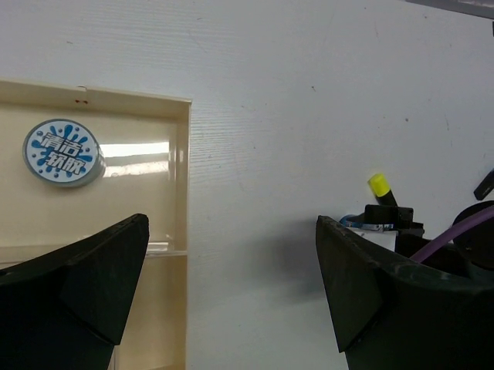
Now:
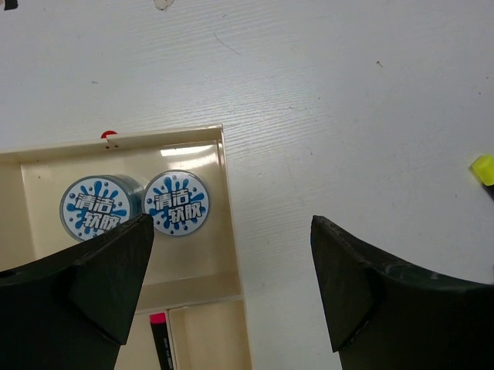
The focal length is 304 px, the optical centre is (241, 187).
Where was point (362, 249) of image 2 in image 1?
on the gripper
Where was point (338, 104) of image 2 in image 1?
[279, 112]
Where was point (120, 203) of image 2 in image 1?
[87, 149]
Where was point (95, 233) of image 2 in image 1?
[57, 173]
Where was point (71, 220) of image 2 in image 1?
[34, 156]
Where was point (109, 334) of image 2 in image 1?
on the gripper
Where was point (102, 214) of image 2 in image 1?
[67, 156]
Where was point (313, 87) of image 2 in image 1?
[262, 94]
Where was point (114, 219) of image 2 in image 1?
[79, 163]
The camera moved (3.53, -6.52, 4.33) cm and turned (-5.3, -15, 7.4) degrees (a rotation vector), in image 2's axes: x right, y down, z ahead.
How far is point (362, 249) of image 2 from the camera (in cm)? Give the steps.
Match in image 1: it moves with the camera, so can't triangulate
Depth by eye ≈ 9.8 cm
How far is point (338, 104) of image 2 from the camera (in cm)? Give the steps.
Match in image 1: (279, 112)
Lens distortion: small
With the camera's turn undone = (279, 112) rotated by (5.3, 15, -7.4) degrees = (354, 65)
Parallax in y = 65 − 104 = -39 px
Pixels from centre = 65 − 187 = -122 px
Depth = (focal length × move down − pixels from centre × move ahead) / parallax = (304 × (-6.52) − (-122) × 4.33) / (-39) = (-1982.08 − (-528.26)) / (-39) = -1453.82 / (-39) = 37.3 cm
